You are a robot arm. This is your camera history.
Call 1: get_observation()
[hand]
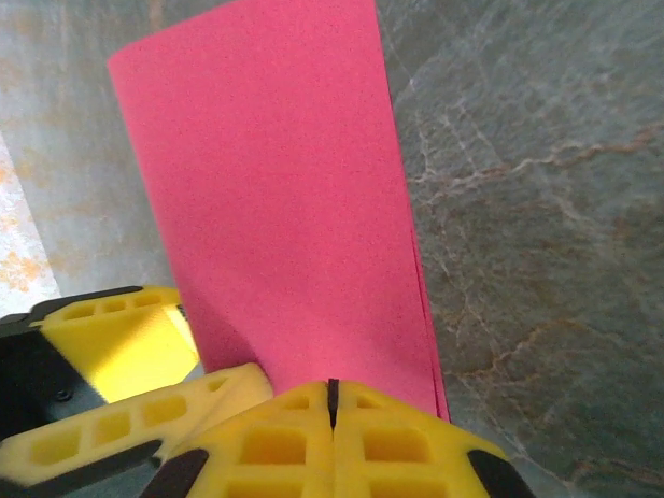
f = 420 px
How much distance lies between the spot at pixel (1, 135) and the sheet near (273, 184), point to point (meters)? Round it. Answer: 0.62 m.
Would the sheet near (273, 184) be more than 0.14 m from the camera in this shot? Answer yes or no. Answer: No.
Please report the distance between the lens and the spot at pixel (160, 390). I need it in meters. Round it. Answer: 0.11 m.
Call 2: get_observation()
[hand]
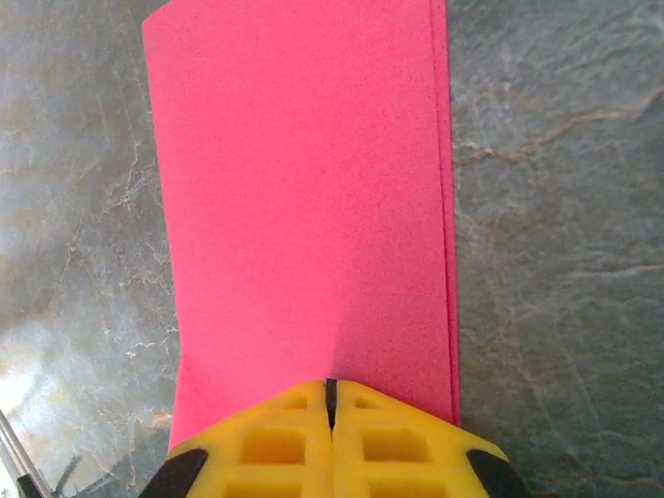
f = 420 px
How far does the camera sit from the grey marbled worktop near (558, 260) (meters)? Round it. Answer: 0.06 m.
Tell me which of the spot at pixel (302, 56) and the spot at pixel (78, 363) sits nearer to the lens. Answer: The spot at pixel (302, 56).
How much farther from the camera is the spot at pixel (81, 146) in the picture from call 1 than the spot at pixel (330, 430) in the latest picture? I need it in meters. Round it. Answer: 0.20 m.
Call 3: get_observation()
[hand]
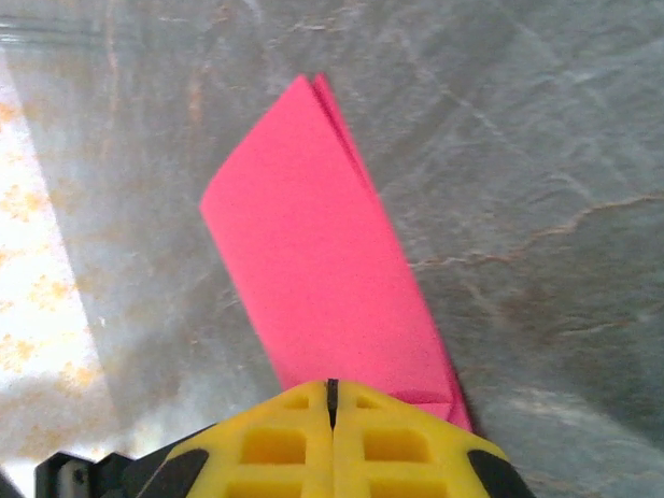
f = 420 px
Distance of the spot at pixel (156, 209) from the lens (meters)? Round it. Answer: 0.26 m.
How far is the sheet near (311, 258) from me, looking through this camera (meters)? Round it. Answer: 0.15 m.
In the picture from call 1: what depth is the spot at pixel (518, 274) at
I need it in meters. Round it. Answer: 0.07 m.
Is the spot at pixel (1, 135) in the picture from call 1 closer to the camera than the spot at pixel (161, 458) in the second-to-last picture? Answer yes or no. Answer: No.
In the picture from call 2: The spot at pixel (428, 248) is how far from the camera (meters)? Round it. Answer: 0.07 m.
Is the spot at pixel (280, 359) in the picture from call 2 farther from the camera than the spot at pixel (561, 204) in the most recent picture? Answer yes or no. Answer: Yes.
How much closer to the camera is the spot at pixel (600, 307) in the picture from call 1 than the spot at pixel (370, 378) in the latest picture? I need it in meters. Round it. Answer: 0.07 m.
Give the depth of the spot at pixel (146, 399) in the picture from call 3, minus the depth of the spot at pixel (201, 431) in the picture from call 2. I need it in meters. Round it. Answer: 0.29 m.
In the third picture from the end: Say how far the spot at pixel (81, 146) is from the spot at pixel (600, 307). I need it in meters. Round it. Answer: 0.30 m.
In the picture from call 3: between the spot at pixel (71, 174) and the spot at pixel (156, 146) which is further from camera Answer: The spot at pixel (71, 174).
